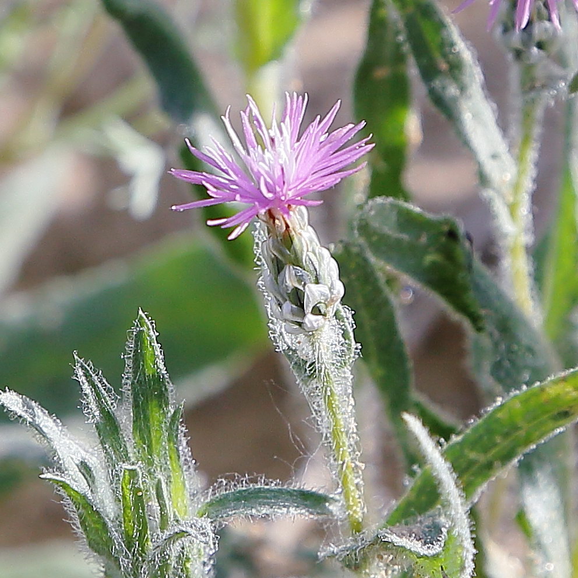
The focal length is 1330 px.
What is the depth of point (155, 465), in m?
0.119
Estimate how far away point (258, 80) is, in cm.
20.1
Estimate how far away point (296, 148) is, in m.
0.113
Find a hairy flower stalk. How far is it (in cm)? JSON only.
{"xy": [297, 257], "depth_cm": 11.4}
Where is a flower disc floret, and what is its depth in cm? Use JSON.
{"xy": [274, 162], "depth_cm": 11.2}
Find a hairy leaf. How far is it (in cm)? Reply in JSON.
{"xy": [147, 392], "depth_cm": 11.9}
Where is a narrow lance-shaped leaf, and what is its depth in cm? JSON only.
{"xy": [379, 335], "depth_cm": 15.0}
